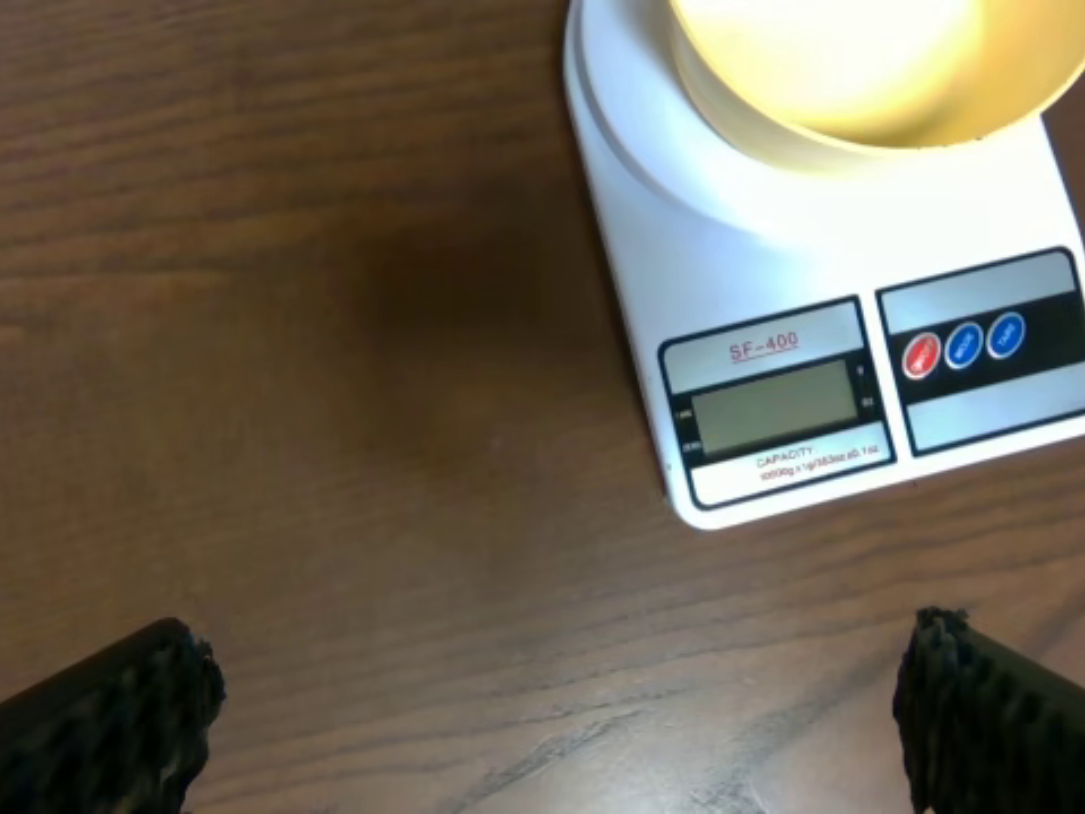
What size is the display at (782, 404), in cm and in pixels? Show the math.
Actual size ≈ 5.1 cm
Opposite edges: (697, 426), (850, 388)
Size in the image = √((850 − 697)² + (426 − 388)²) = 158 px
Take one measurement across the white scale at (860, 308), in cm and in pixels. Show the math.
Actual size ≈ 15.1 cm
Opposite edges: (613, 272), (1054, 162)
Size in the image = √((1054 − 613)² + (272 − 162)²) = 455 px
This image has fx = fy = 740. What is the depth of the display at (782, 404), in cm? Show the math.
Depth = focal length × actual size ÷ size in the image = 740 × 5.1 ÷ 158 = 23.9 cm
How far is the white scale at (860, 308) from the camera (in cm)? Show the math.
Depth = focal length × actual size ÷ size in the image = 740 × 15.1 ÷ 455 = 24.6 cm
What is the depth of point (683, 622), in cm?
24.3
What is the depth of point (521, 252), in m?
0.257
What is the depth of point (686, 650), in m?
0.242
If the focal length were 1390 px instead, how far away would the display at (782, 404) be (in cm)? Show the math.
Depth = focal length × actual size ÷ size in the image = 1390 × 5.1 ÷ 158 = 44.9 cm
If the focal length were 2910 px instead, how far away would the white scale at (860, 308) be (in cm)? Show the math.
Depth = focal length × actual size ÷ size in the image = 2910 × 15.1 ÷ 455 = 96.6 cm
